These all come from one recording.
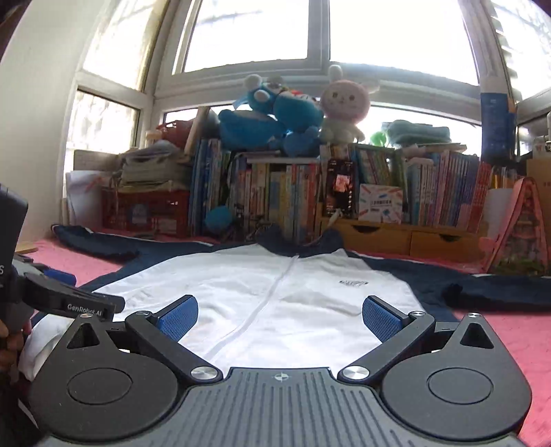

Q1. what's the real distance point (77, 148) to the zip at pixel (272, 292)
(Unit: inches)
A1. approx 32.0 inches

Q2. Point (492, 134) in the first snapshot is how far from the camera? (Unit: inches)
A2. It's 20.2 inches away.

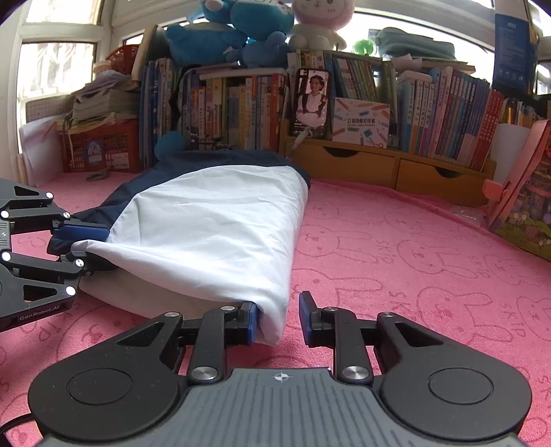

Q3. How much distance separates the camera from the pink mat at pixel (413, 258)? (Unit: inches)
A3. I'd say 10.8 inches.

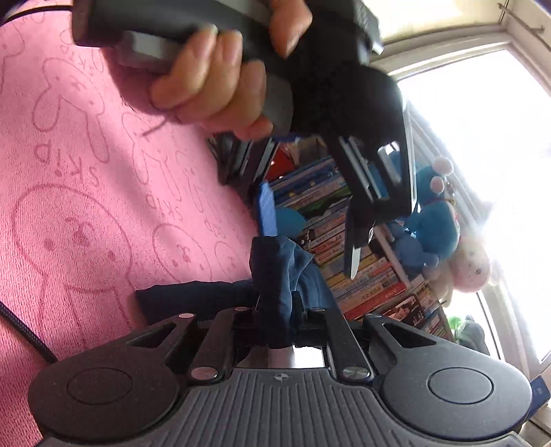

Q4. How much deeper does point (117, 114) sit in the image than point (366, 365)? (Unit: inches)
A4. Approximately 4.8 inches.

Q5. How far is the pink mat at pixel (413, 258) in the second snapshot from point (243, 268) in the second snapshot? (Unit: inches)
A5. 8.5 inches or so.

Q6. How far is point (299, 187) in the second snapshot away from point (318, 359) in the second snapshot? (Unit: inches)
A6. Approximately 8.5 inches.

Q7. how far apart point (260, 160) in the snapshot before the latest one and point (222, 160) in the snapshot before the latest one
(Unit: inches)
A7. Around 2.1 inches, point to point.

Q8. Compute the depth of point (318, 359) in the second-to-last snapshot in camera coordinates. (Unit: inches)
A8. Approximately 6.0 inches.

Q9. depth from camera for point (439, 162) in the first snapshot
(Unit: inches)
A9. Close to 23.3 inches.

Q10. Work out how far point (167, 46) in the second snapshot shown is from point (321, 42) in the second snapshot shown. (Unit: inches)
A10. Around 15.3 inches.

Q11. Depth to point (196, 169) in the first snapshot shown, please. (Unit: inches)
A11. About 27.4 inches from the camera.

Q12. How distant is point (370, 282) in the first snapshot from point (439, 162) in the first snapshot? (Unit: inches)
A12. approx 17.0 inches

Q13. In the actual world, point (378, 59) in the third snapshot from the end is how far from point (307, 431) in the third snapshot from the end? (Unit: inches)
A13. About 39.5 inches apart.

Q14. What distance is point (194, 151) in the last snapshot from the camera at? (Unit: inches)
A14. Approximately 14.9 inches.

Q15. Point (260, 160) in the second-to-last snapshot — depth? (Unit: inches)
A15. Looks like 13.9 inches.

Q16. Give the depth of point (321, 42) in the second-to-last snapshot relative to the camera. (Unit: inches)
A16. 18.5 inches from the camera.

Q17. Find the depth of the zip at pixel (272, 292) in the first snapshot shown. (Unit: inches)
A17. The zip at pixel (272, 292) in the first snapshot shown sits about 14.3 inches away.

